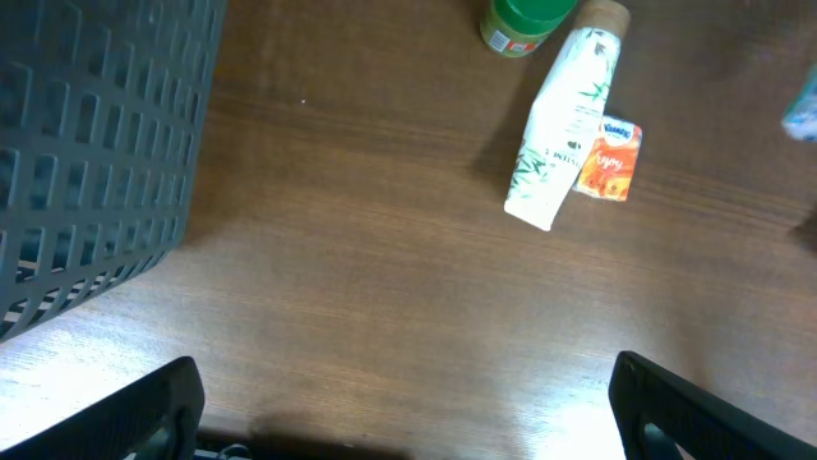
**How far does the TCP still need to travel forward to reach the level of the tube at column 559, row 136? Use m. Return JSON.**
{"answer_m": 0.319}

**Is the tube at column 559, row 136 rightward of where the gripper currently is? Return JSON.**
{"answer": true}

